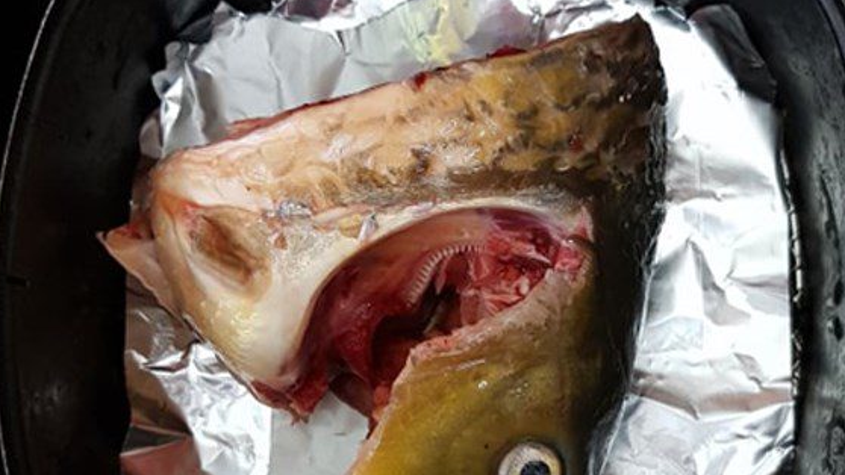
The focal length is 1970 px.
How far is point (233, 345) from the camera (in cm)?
46.5
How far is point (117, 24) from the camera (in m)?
0.49
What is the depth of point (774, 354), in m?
0.50
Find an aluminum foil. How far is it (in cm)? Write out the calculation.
Location: (686, 354)
Edge pixels: (132, 409), (786, 268)
Apparent size = sqrt((786 - 132)**2 + (409 - 268)**2) = 669 px
Actual size ~ 17.1 cm
Distance from the camera = focal length * actual size / apparent size = 1970 * 17.1 / 669 = 50.4 cm
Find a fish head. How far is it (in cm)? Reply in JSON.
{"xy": [488, 463], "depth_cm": 44.7}
